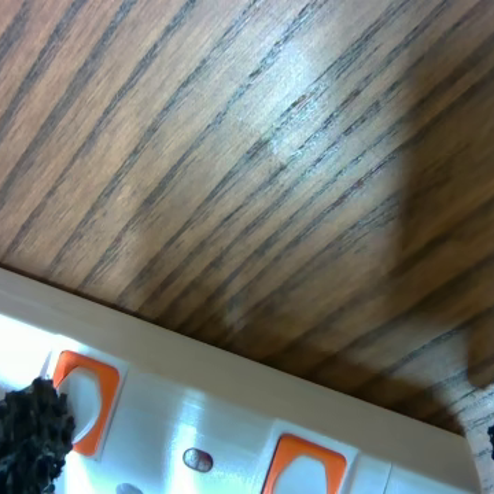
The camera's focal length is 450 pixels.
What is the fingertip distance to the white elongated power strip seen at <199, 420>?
Roughly 1.9 centimeters.
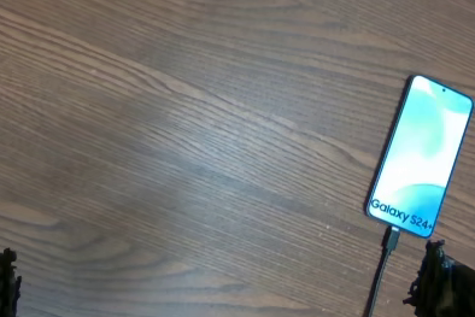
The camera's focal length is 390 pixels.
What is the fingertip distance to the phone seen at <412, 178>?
Roughly 36.8 centimeters.
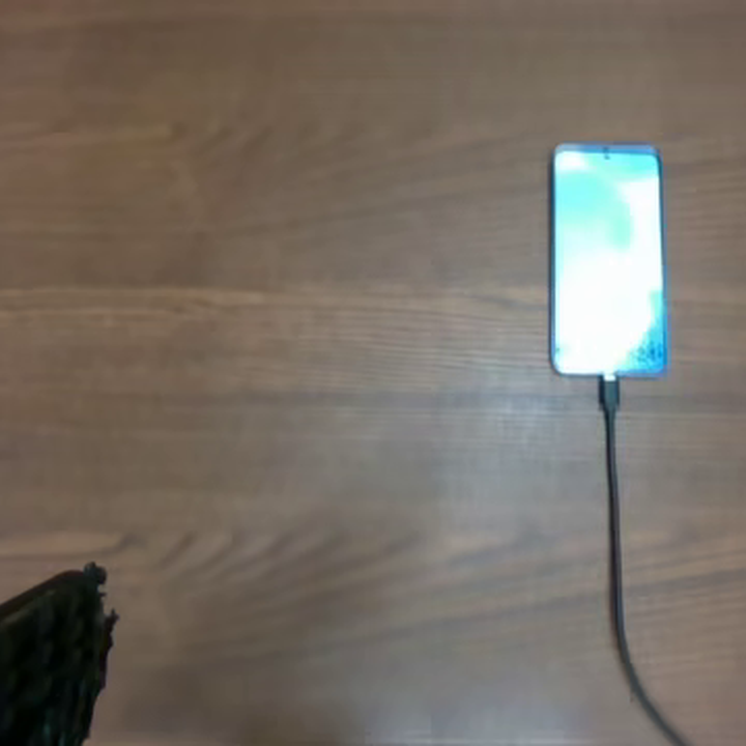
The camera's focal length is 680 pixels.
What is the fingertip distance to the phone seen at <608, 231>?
Roughly 40.0 centimeters.
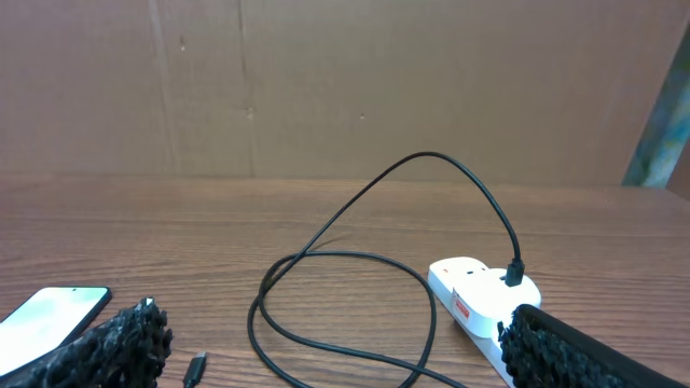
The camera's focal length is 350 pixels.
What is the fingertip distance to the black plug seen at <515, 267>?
Roughly 24.0 centimeters.
